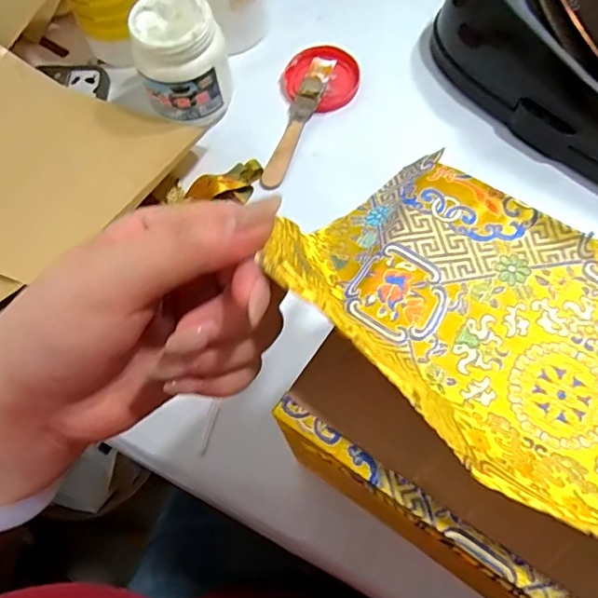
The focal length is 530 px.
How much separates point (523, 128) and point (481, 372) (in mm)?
325

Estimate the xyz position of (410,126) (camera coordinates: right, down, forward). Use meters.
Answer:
(0.102, -0.158, 0.488)

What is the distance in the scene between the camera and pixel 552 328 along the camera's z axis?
0.732ft

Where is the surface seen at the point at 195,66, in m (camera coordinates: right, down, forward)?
(-0.084, -0.188, 0.432)

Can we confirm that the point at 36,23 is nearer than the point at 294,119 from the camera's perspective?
No

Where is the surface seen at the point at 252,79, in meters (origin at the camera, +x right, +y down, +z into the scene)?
(-0.044, -0.211, 0.512)

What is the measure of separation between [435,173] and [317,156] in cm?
23.8

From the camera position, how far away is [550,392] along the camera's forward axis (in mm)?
214

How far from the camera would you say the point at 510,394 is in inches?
8.41

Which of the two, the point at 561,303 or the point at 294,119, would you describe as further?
the point at 294,119

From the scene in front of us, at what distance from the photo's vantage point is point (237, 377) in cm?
21.8

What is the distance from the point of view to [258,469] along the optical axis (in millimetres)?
381

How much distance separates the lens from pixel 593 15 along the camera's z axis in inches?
15.44

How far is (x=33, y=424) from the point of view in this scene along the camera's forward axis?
210mm

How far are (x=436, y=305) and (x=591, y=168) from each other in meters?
0.314

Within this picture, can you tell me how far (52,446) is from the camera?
0.220m

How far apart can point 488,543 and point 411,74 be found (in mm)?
441

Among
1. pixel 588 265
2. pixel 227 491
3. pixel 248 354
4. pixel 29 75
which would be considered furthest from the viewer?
pixel 29 75

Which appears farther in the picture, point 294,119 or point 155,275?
point 294,119

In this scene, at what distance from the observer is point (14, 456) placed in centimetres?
22.1

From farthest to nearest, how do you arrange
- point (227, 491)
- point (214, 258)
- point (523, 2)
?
point (523, 2) > point (227, 491) > point (214, 258)

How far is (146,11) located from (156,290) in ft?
1.156

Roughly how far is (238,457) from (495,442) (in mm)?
229
